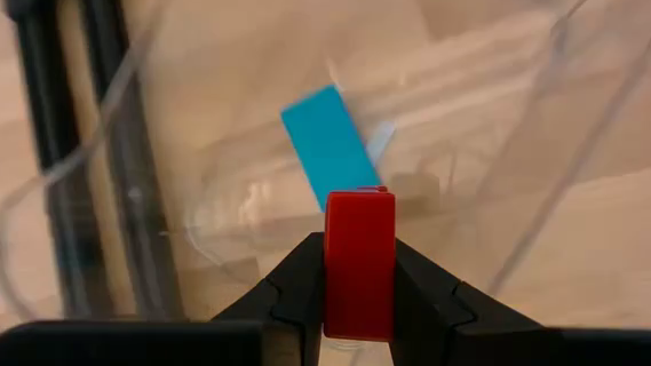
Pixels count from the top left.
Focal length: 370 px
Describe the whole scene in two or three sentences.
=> A black gripper holds a red rectangular block at the bottom of the view. Beyond it, a flat-looking teal rectangular object is on or above a pale, wood-coloured surface, with what look like clear plastic edges around it. Two dark bars run down the left side, and the background is blurry.
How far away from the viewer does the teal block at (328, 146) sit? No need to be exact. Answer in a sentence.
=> Along the camera's viewing axis, the teal block at (328, 146) is 21 centimeters out.
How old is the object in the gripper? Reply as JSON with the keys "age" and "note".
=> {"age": null, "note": "The photo can't show how old the object is."}
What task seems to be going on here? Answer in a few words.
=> Picking up or placing a block
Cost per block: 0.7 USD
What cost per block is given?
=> The cost given is 0.7 USD per block.
